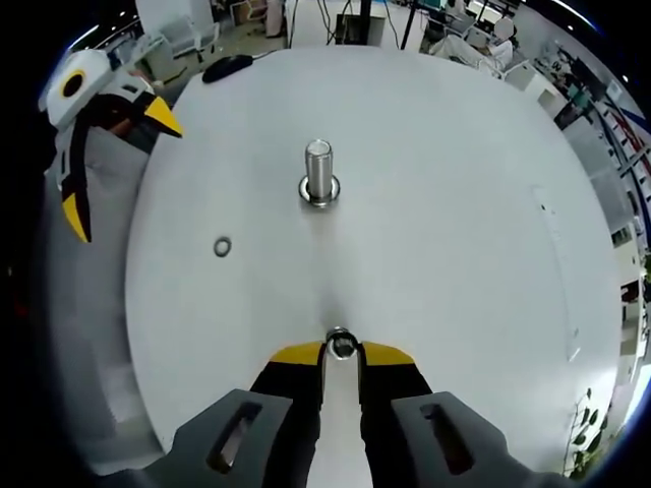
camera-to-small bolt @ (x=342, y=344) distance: 12.5 cm.
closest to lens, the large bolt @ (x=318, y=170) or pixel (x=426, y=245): The large bolt @ (x=318, y=170).
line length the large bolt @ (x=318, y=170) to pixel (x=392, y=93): 24.0 cm.
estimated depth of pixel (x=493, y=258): 18.4 cm.
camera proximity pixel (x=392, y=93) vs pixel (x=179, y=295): Pixel (x=179, y=295).
